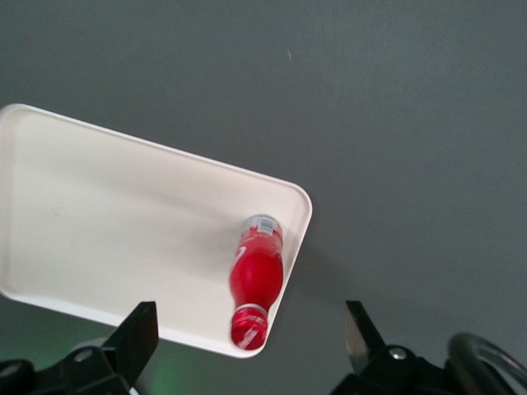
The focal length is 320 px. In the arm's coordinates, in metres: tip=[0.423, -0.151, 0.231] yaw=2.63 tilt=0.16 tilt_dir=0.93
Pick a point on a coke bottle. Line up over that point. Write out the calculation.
Coke bottle: pixel (256, 275)
Spot straight below the gripper: (263, 185)
Error right in the image ≈ -0.003 m
Error up in the image ≈ -0.040 m
Image right, in the arm's axes = (cos(yaw), sin(yaw)) = (cos(2.63), sin(2.63)) = (-0.872, 0.490)
Image up, in the arm's axes = (-sin(yaw), cos(yaw)) = (-0.490, -0.872)
Move = error right × image right + error up × image up = -0.003 × (-0.872, 0.490) + (-0.040) × (-0.490, -0.872) = (0.022, 0.033) m
New position = tip + move = (0.423, -0.151) + (0.022, 0.033) = (0.445, -0.118) m
Length of the move = √(0.022² + 0.033²) = 0.040 m
Lined up before moving (within 0.02 m)? 0.040 ≥ 0.02, so no
